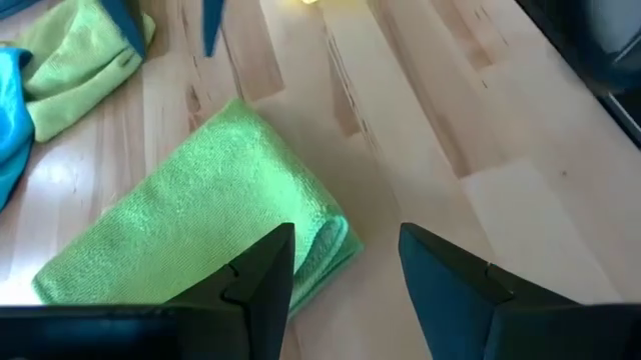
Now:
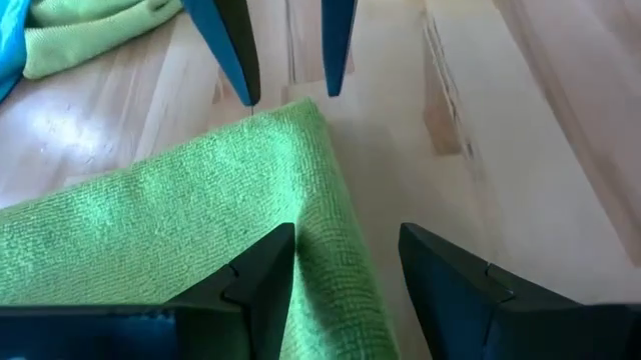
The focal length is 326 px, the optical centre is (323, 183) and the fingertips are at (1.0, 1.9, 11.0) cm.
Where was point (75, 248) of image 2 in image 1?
[131, 242]
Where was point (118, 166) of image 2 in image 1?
[136, 186]
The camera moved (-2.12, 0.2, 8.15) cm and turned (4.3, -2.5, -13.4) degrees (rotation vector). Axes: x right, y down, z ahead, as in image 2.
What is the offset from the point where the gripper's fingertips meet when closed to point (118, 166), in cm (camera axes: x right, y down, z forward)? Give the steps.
In image 1: (136, 186)
Lens distortion: small
Without the rotation = (136, 186) rotated by (-4.3, 2.5, 13.4) degrees = (156, 169)
Parallax in x = 156 − 118 = 38 px
Pixels from centre = 156 − 323 = -167 px
Depth = (focal length × move right − pixels from centre × move ahead) ÷ parallax = (326 × (-2.12) − (-167) × 8.15) ÷ 38 = (-691.12 − (-1361.05)) ÷ 38 = 669.93 ÷ 38 = 17.6 cm
Right of the camera = (x − centre x) × depth ÷ focal length = (118 − 323) × 17.6 ÷ 326 = -11.1 cm
Down from the camera = (y − centre y) × depth ÷ focal length = (166 − 183) × 17.6 ÷ 326 = -0.9 cm
Offset = (right, down, depth) − fingertips = (-11.1, -0.9, 17.6) − (1.0, 1.9, 11.0) = (-12.1, -2.8, 6.6) cm
Between the fingers? no
